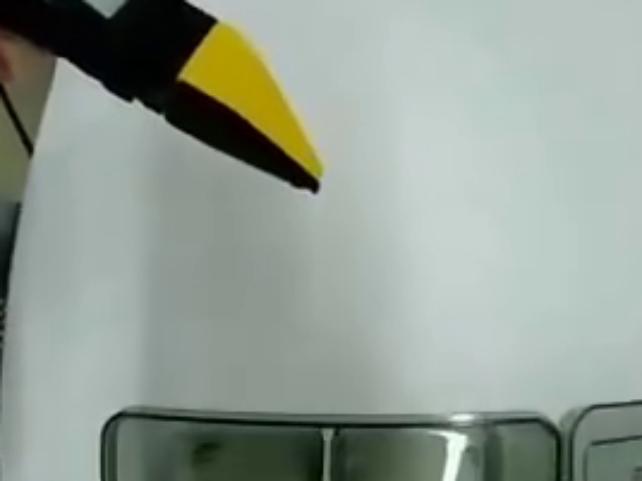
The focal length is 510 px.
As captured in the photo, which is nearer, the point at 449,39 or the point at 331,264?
the point at 331,264

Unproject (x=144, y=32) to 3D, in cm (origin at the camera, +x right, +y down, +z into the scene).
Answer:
(-4.2, -5.1, 11.0)

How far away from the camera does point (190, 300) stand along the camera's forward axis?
0.568 ft

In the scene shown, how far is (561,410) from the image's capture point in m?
0.147

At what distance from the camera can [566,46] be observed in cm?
19.2

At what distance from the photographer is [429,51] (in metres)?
0.197

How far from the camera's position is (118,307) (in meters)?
0.176

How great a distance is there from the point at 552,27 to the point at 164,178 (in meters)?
0.178

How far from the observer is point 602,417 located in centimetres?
11.2

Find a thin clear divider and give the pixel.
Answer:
[324, 479]

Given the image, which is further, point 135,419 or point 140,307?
point 140,307

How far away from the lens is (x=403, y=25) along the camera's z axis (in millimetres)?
203

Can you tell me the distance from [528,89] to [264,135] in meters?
0.121

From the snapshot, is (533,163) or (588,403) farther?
(533,163)

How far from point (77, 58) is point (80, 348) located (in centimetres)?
10.8

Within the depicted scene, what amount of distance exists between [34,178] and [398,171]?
157mm

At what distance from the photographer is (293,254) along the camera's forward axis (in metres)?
0.174

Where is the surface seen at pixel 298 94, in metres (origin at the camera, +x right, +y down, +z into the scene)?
(-0.009, -0.058, 0.196)
